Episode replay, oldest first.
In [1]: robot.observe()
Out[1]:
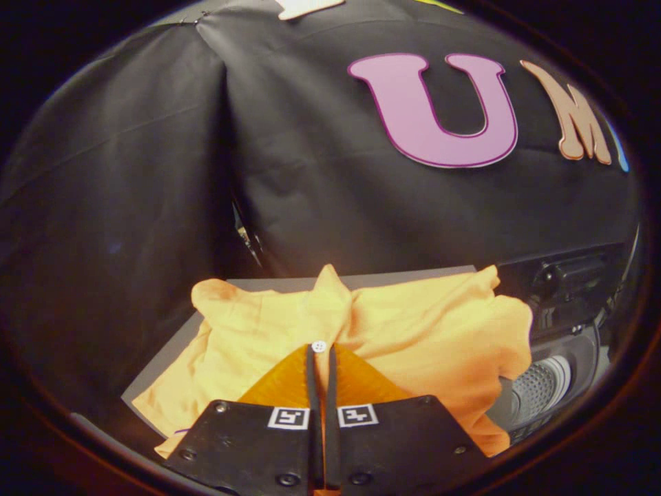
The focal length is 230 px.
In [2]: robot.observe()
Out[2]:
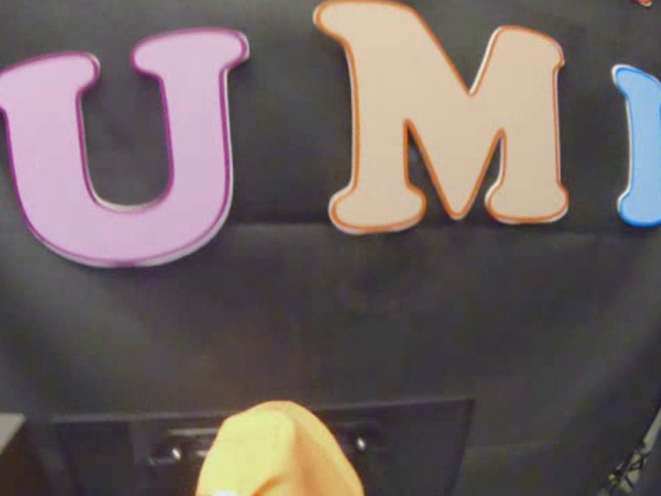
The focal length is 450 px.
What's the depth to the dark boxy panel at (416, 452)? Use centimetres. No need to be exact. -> 35
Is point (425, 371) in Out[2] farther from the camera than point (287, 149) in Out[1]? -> Yep.
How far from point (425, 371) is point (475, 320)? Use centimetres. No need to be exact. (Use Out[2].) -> 10
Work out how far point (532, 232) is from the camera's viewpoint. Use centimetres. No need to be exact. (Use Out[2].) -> 57
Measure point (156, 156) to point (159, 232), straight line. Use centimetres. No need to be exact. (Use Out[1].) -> 16
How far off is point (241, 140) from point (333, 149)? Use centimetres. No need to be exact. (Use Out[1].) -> 21
